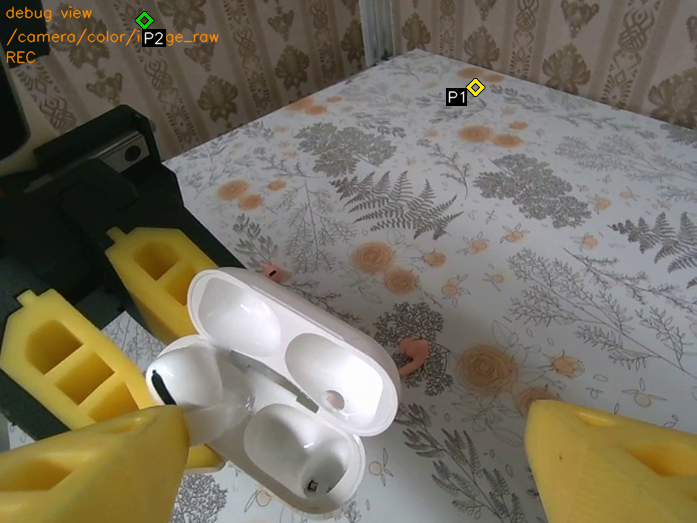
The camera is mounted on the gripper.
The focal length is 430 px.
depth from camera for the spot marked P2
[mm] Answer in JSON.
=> {"answer_mm": 563}
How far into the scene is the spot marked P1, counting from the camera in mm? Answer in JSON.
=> {"answer_mm": 614}
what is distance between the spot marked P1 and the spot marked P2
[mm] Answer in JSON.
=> {"answer_mm": 466}
